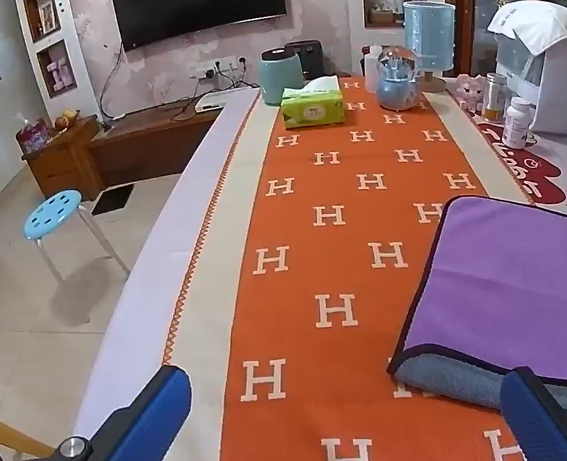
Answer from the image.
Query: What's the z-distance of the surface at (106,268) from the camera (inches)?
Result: 69.8 in
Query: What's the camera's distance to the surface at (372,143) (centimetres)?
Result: 69.8 cm
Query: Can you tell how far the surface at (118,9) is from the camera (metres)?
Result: 1.957 m
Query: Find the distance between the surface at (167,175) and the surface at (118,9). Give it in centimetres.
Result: 122.5 cm
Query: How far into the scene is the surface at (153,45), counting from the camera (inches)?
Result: 85.7 in
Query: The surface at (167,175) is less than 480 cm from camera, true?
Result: yes
